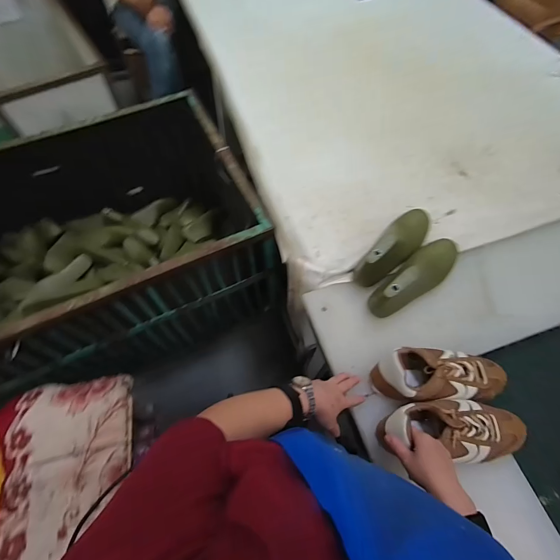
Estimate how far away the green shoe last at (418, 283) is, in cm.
67.4
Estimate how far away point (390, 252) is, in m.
0.670
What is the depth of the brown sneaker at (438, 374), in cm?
58.1
